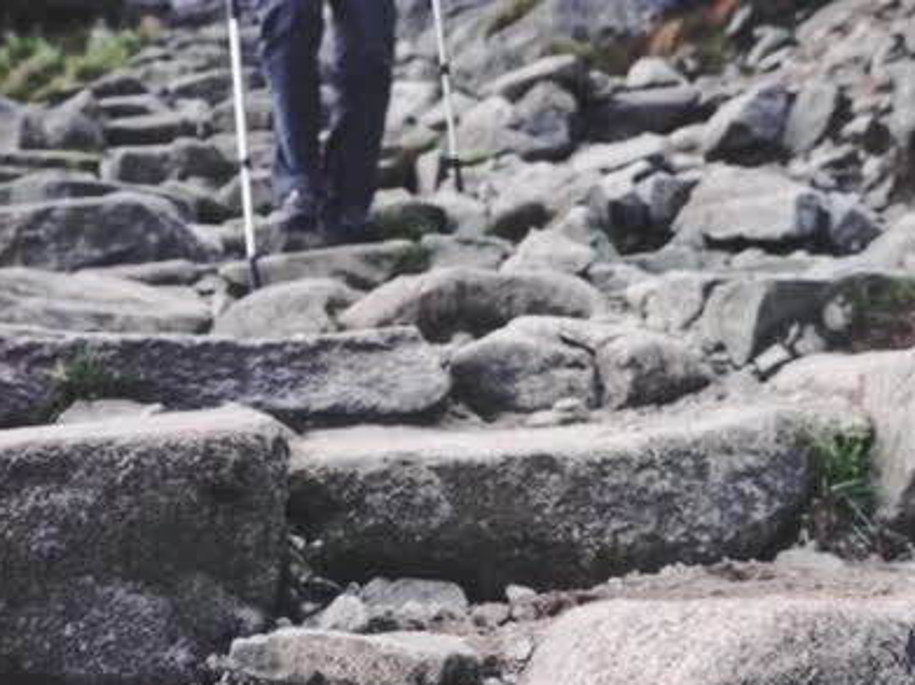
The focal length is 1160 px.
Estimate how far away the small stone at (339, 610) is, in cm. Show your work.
Edge pixels: (313, 619), (371, 619)
Actual span ≈ 13.2 cm
Span in the image = 371 - 313 = 58 px
Distance = focal length * actual span / span in the image = 1160 * 13.2 / 58 = 264.0 cm
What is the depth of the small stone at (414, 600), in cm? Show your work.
Edge pixels: (360, 594), (469, 601)
Actual span ≈ 26.7 cm
Span in the image = sqrt((469 - 360)^2 + (601 - 594)^2) = 109 px
Distance = focal length * actual span / span in the image = 1160 * 26.7 / 109 = 284.1 cm
